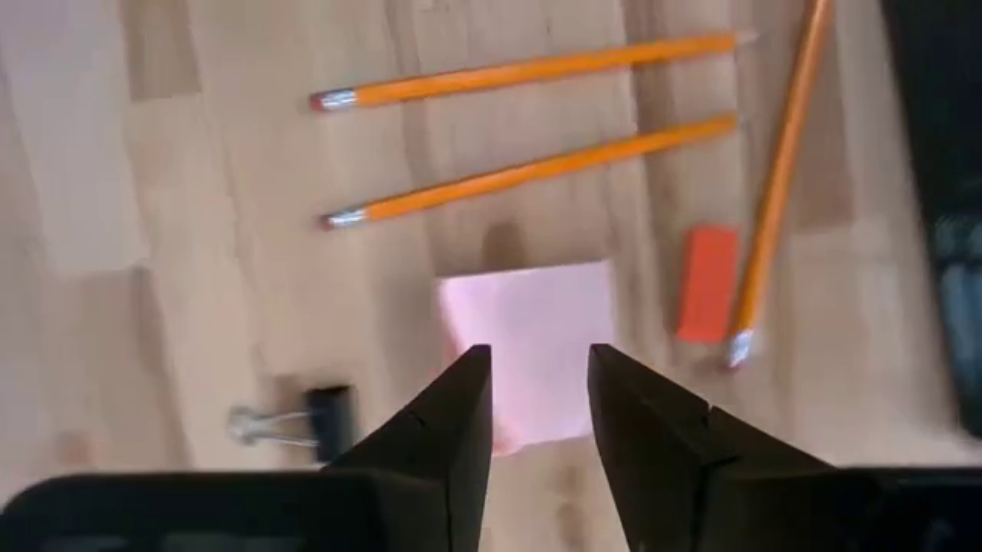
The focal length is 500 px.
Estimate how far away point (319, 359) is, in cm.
22.1
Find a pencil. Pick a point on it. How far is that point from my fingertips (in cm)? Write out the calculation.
Where the fingertips would meet: at (548, 360), depth ~ 10.9 cm
Pencil: at (496, 181), depth ~ 21.0 cm
Ahead = object depth - fingertip depth = 21.0 - 10.9 = 10.1 cm
Right of the fingertips ~ -1.2 cm
Down from the fingertips ~ -5.8 cm
Distance = sqrt(ahead**2 + right**2 + down**2) = sqrt(10.1**2 + (-1.2)**2 + (-5.8)**2) = 11.7 cm
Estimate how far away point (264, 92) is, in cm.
21.1
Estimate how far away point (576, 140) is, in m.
0.21
